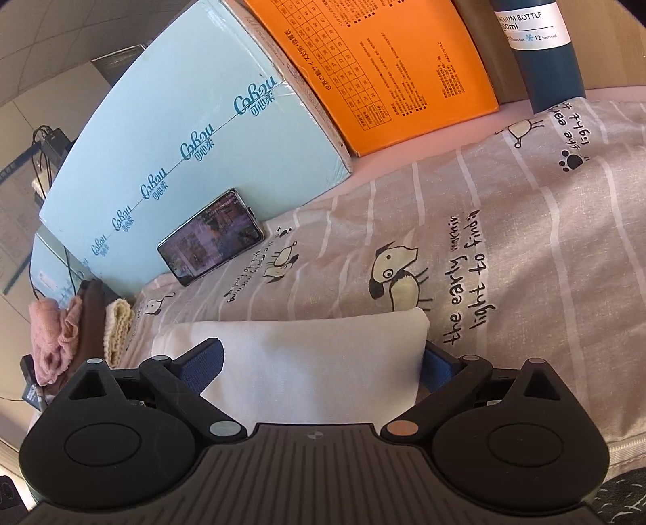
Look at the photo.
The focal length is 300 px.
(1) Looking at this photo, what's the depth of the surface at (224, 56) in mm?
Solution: It's roughly 244 millimeters from the lens.
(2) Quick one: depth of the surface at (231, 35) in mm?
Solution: Roughly 229 millimeters.
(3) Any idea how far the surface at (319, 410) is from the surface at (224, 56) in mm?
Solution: Just about 321 millimeters.
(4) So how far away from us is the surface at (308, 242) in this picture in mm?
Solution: The depth is 286 millimeters.
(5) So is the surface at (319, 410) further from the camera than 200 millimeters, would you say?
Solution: no
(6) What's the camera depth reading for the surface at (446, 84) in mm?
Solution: The camera is 257 millimeters from the surface at (446, 84).
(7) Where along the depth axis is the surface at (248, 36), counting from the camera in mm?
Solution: That's 232 millimeters.
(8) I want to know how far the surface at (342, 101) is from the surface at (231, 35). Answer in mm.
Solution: Straight line: 151 millimeters.
